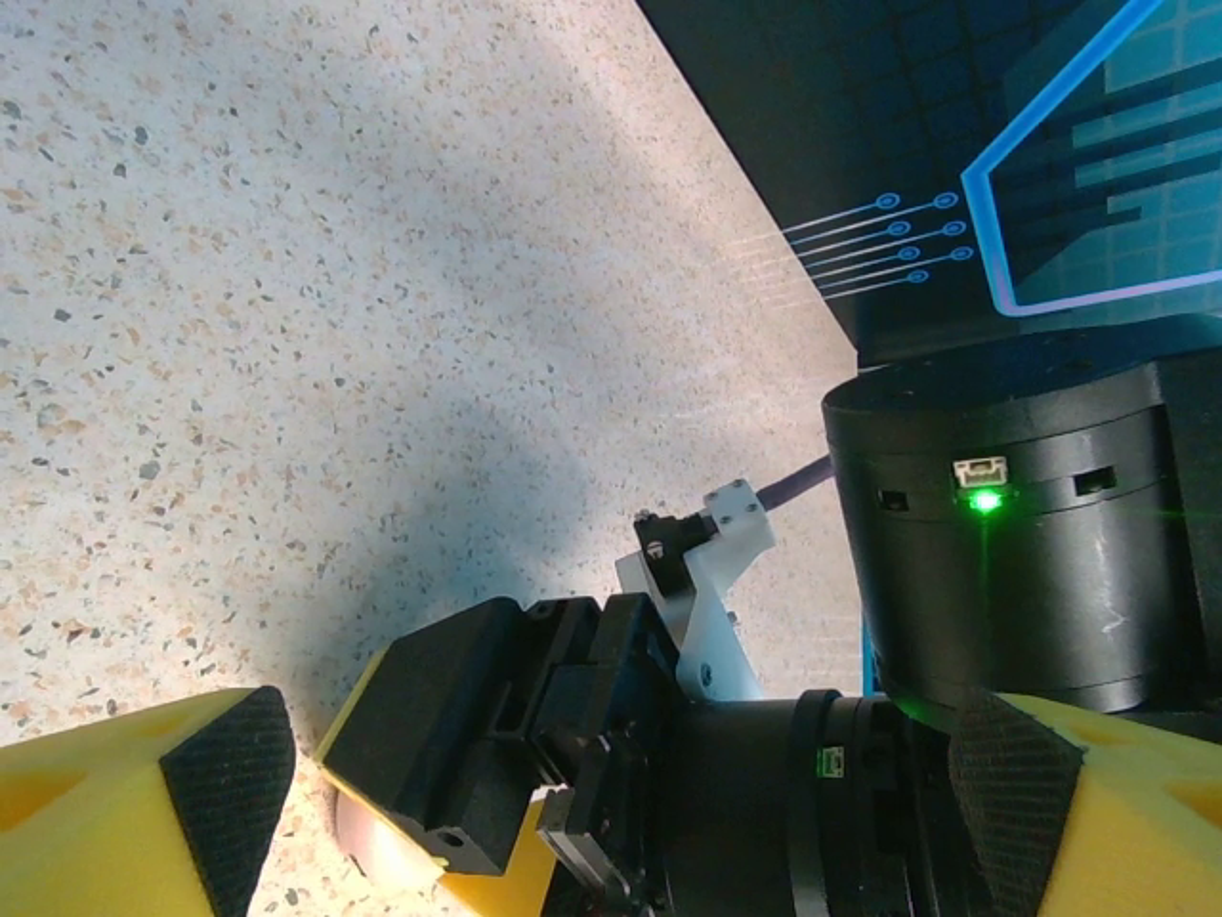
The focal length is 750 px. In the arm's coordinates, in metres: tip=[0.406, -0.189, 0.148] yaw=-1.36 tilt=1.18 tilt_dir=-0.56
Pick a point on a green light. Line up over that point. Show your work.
Green light: at (982, 501)
Where the gripper would land: (89, 689)
Error right in the picture ≈ 0.037 m
Error up in the picture ≈ 0.032 m
Picture right, in the arm's axes = (cos(yaw), sin(yaw)) = (cos(-1.36), sin(-1.36)) = (0.209, -0.978)
Picture up, in the arm's axes = (-sin(yaw), cos(yaw)) = (0.978, 0.209)
Move = error right * picture right + error up * picture up = 0.037 * (0.209, -0.978) + 0.032 * (0.978, 0.209) = (0.039, -0.029) m
Target = tip + move = (0.406, -0.189) + (0.039, -0.029) = (0.445, -0.218) m
Distance to move = sqrt(0.039^2 + (-0.029)^2) = 0.049 m
Lined up before moving (within 0.02 m)? 0.049 >= 0.02, so no
